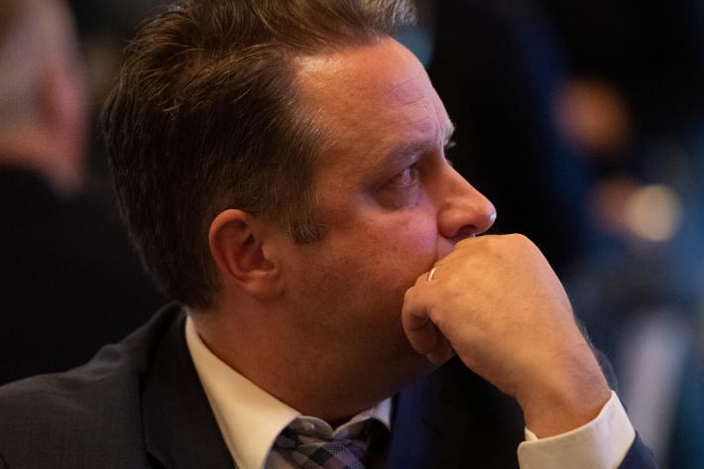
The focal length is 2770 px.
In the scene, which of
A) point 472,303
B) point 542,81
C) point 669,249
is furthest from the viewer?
point 669,249

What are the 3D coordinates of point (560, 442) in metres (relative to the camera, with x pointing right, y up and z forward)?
(0.24, -0.24, 3.17)

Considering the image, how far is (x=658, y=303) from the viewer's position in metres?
7.42

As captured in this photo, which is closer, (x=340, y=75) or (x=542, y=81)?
(x=340, y=75)

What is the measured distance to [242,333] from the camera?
12.0 feet

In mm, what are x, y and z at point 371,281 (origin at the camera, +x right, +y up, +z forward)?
(24, -59, 3488)

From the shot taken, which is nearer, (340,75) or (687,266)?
(340,75)

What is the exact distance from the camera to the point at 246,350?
12.0ft

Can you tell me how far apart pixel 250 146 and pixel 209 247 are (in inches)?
6.8

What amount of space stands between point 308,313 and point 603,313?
3665 mm

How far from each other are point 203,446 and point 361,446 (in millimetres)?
217

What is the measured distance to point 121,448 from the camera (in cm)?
337

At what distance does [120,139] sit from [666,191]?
4.62 metres

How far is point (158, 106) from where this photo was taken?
11.5 ft

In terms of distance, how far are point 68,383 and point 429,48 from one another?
8.76ft

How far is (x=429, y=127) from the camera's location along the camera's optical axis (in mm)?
3534

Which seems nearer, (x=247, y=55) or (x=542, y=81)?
(x=247, y=55)

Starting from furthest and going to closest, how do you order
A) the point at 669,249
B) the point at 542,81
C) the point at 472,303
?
the point at 669,249, the point at 542,81, the point at 472,303

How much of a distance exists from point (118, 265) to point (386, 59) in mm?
1351

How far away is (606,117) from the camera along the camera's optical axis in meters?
7.82

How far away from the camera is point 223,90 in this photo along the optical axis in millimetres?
3435

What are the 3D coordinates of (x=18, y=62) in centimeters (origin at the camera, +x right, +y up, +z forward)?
(-66, 34, 550)

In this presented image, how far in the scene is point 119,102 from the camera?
3.61 meters
